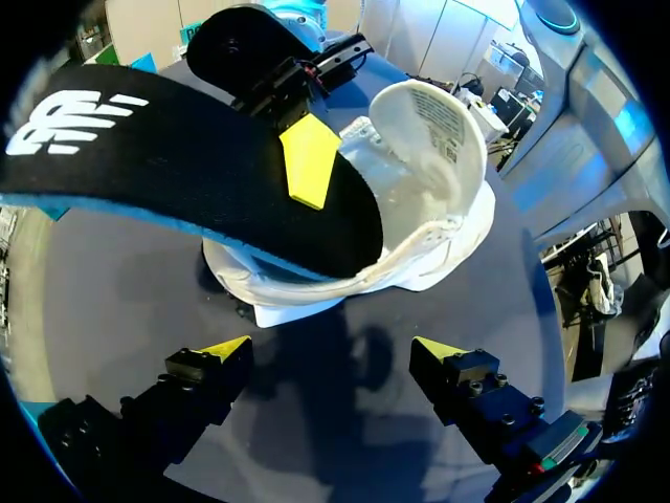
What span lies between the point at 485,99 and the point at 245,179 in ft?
9.049

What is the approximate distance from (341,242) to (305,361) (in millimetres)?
124

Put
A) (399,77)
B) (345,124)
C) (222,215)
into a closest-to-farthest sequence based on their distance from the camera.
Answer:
(222,215)
(345,124)
(399,77)

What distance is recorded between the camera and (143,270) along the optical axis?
187 millimetres

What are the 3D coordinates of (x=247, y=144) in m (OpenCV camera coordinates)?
(-0.033, -0.044, 0.073)

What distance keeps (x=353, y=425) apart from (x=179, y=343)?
185 millimetres

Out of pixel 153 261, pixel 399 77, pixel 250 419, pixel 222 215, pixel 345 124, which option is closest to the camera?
pixel 222 215

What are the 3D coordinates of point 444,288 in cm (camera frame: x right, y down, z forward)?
(11.9, 3.4, 21.4)

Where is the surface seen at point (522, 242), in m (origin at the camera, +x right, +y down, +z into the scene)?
(0.296, -0.022, 0.251)

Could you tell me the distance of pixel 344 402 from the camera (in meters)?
0.168

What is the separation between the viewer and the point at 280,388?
0.550 feet

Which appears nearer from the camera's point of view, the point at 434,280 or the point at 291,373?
the point at 291,373

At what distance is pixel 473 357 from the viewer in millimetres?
67

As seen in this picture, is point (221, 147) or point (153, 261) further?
point (153, 261)

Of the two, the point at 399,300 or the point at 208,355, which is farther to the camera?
the point at 399,300

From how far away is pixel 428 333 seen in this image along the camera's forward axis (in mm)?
197

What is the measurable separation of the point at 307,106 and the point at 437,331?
0.218 metres

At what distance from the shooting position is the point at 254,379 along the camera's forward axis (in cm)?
16.8

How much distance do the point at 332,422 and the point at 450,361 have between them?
0.150 metres

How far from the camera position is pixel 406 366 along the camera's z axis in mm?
184

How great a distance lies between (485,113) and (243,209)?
244.1cm

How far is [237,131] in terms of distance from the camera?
6.9 centimetres

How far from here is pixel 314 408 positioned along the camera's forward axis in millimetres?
164
